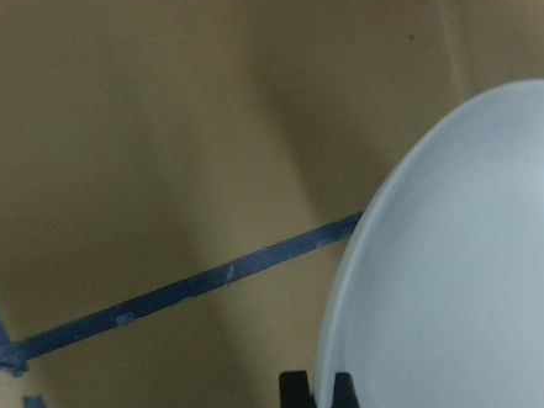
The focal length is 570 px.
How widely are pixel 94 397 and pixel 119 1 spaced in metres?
0.178

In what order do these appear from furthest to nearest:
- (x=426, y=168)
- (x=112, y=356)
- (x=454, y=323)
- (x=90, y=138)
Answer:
(x=112, y=356), (x=90, y=138), (x=454, y=323), (x=426, y=168)

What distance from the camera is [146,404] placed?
0.274 m

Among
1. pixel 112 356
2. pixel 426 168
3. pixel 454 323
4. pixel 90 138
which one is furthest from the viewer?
pixel 112 356

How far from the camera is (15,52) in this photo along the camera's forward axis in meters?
0.227

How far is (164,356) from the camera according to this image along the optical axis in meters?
0.270

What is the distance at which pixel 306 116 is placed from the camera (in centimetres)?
25.9

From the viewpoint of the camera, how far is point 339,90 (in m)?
0.259

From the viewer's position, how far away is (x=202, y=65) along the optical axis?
24.5 centimetres

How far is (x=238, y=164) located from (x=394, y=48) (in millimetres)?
89

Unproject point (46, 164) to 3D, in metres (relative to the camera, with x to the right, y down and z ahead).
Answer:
(-0.095, -0.017, 0.239)

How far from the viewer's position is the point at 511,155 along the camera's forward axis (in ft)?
0.631

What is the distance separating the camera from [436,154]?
181mm

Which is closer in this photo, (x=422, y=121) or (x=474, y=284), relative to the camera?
(x=474, y=284)

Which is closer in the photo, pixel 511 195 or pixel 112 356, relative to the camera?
pixel 511 195

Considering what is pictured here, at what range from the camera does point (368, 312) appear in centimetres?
18.5

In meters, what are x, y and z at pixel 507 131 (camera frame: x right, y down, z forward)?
(0.077, -0.024, 0.187)

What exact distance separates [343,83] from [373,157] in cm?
3.8

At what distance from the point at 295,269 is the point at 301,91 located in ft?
0.276

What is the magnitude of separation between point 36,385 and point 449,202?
0.198m

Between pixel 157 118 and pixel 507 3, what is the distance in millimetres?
172

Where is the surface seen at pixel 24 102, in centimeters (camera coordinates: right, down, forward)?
(-10.1, -4.1, 23.2)

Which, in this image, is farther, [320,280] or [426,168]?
[320,280]
